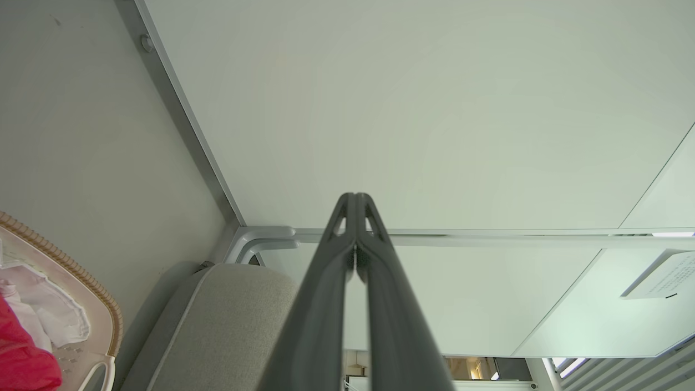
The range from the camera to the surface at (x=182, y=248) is 745 millimeters.
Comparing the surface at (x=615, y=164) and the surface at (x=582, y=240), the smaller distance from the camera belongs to the surface at (x=615, y=164).
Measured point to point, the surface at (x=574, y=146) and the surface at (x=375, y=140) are 499 millimeters apart.
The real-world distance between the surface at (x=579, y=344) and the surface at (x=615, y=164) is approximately 936 millimeters.
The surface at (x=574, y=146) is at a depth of 660 millimeters.
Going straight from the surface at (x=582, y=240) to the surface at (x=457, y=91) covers 640 millimeters.
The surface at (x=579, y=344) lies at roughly 1123 millimeters from the camera.
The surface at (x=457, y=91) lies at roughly 607 millimeters from the camera.
